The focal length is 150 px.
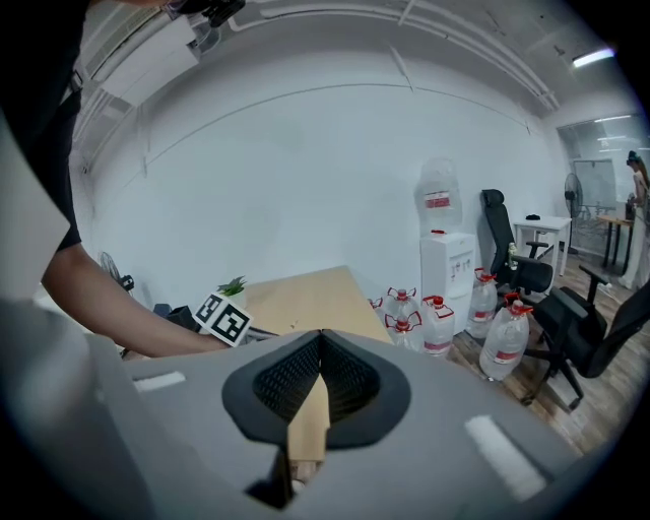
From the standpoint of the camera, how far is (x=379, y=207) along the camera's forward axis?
1.047 meters

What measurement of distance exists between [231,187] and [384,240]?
4.008 feet

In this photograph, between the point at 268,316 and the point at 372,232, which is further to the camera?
the point at 372,232

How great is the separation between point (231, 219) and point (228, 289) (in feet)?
1.930

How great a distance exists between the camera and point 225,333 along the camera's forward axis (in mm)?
215

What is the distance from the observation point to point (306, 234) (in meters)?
1.084

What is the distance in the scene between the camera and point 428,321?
80.7cm

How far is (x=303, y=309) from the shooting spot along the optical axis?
0.661m

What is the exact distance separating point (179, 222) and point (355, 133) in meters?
1.614

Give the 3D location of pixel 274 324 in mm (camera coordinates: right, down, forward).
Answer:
(-185, 277, 581)

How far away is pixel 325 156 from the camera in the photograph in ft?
3.185

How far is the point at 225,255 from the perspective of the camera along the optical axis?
110.9 cm

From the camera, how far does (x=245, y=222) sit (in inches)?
41.77

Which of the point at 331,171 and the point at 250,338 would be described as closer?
the point at 250,338

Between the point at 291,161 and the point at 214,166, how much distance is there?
0.630 meters

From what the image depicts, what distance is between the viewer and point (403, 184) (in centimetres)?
100.9

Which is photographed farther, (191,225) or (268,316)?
(191,225)

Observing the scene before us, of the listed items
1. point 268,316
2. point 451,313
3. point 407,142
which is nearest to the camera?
point 268,316

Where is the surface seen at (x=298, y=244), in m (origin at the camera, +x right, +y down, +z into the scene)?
(-0.160, -0.089, 1.098)

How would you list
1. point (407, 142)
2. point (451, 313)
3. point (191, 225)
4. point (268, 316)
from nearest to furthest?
point (268, 316)
point (451, 313)
point (407, 142)
point (191, 225)

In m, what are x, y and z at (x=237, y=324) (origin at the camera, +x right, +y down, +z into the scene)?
(-0.143, 0.117, 0.233)

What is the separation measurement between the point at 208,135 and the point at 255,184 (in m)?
0.669

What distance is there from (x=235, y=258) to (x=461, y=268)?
5.476 ft
